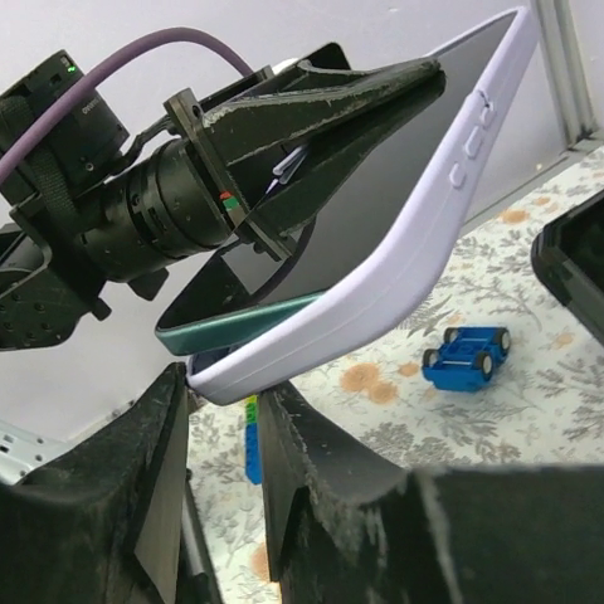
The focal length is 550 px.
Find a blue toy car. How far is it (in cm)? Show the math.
Position in the image: (459, 365)
Edge pixels: (423, 359), (505, 359)
Apparent span = 505 - 423 = 82 px
Actual span ≈ 7.7 cm
Distance = focal length × actual span / apparent span = 550 × 7.7 / 82 = 51.6 cm
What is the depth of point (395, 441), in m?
0.518
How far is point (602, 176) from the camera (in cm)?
66.2
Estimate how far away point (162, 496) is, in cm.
9.1
